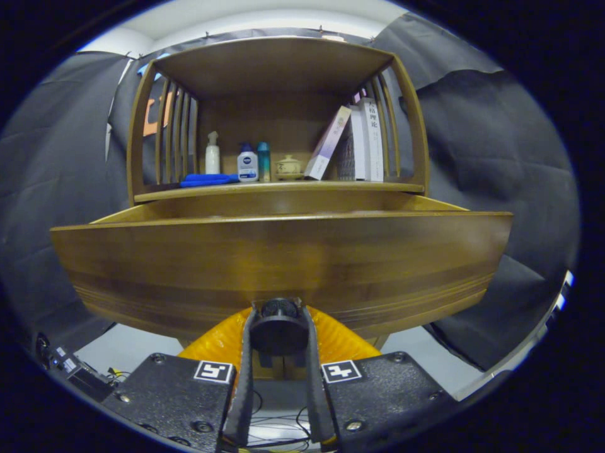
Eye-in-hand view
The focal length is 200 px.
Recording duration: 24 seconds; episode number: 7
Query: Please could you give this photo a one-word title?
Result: Cabinet
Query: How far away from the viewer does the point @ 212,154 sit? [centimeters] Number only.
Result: 55.3
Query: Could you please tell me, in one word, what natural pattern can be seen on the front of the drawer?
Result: Woodgrain
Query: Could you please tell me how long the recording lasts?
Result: 24 seconds
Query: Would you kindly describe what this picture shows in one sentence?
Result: A black and yellow gripper is in front of an open wooden drawer, with bottles, a small lidded pot, books and a blue item on the shelf above it.
